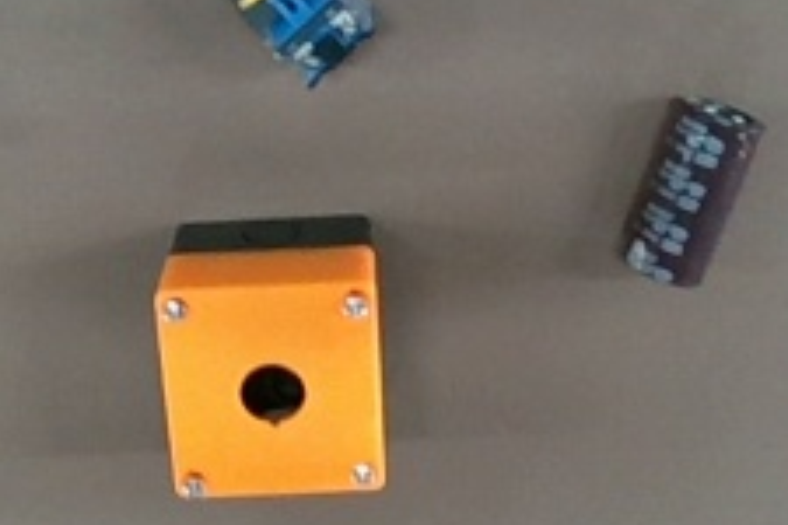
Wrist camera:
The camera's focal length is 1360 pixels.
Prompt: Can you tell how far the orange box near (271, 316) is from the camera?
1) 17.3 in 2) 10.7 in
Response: 1)

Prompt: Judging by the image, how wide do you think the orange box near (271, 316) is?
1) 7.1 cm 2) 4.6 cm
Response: 1)

